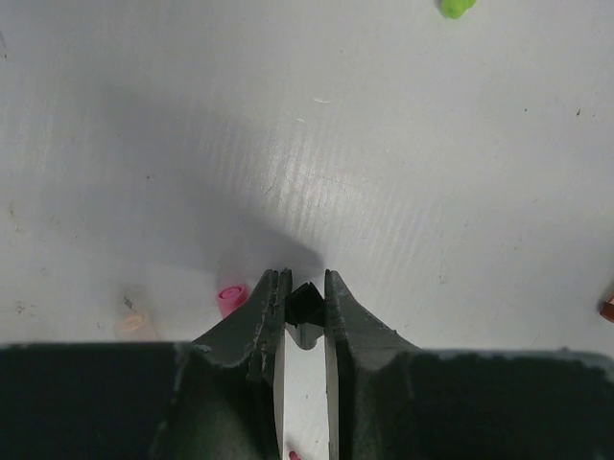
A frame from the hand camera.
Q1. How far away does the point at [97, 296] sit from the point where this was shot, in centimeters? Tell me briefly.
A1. The range from the camera to the point at [97, 296] is 13.6 centimeters.

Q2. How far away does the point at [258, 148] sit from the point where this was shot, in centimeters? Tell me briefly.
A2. The range from the camera to the point at [258, 148] is 13.6 centimeters.

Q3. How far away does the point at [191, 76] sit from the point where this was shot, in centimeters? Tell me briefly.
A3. The range from the camera to the point at [191, 76] is 12.4 centimeters.

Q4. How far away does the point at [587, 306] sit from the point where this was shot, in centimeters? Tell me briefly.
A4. The range from the camera to the point at [587, 306] is 20.7 centimeters.

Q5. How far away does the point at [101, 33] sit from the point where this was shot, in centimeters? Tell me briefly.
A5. The range from the camera to the point at [101, 33] is 11.4 centimeters.

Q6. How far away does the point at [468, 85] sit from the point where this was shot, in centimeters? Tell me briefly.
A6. The range from the camera to the point at [468, 85] is 15.1 centimeters.

